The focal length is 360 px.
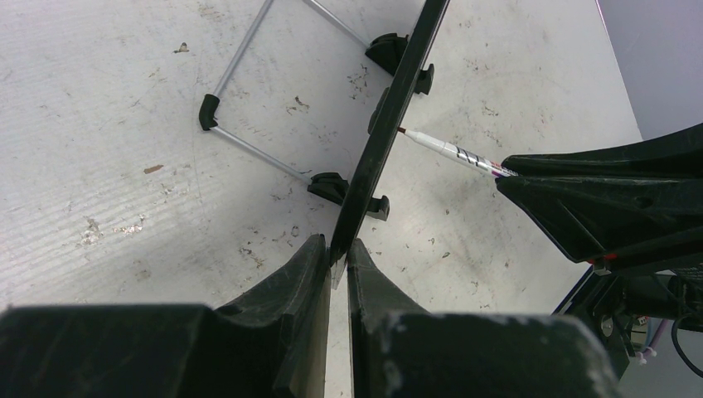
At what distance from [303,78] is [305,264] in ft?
0.772

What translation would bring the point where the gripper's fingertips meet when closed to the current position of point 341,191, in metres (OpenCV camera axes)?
(-0.001, -0.027, 0.151)

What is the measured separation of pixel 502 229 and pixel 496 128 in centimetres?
12.1

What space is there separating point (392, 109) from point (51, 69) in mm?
220

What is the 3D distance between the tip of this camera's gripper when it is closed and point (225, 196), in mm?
146

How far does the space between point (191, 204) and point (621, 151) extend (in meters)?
0.289

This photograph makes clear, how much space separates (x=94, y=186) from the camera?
0.737 ft

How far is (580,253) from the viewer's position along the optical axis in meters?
0.246

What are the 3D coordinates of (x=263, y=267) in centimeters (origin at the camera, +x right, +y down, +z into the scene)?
(-6.6, 4.9, 27.4)

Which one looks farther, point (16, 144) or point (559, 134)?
point (559, 134)

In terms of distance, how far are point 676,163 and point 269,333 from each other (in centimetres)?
26.5

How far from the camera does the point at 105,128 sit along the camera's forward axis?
0.230 metres

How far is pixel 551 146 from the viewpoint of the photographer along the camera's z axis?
48.2cm

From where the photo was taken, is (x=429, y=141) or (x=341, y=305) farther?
(x=429, y=141)

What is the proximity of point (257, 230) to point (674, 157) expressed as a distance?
0.897 ft

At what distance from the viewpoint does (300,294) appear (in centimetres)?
8.5

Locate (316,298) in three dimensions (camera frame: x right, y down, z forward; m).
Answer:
(-0.008, 0.022, 0.085)

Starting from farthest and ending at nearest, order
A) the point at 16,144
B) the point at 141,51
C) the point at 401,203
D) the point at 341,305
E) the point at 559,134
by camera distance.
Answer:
the point at 559,134
the point at 401,203
the point at 141,51
the point at 16,144
the point at 341,305

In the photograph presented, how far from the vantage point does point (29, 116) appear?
21.2 cm

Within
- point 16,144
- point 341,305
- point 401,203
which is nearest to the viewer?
point 341,305

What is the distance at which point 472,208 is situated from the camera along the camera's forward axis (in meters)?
0.395

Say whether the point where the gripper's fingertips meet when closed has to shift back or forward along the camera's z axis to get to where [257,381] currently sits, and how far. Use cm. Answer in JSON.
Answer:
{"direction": "back", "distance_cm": 10.0}

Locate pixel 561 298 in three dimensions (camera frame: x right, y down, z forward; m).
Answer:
(0.276, 0.123, 0.463)

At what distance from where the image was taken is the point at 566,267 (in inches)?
18.68

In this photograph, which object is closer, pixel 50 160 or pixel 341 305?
pixel 341 305

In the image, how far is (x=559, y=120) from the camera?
49.6 centimetres

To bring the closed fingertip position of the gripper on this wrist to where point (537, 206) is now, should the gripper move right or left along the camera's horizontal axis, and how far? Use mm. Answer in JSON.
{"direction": "right", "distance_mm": 134}
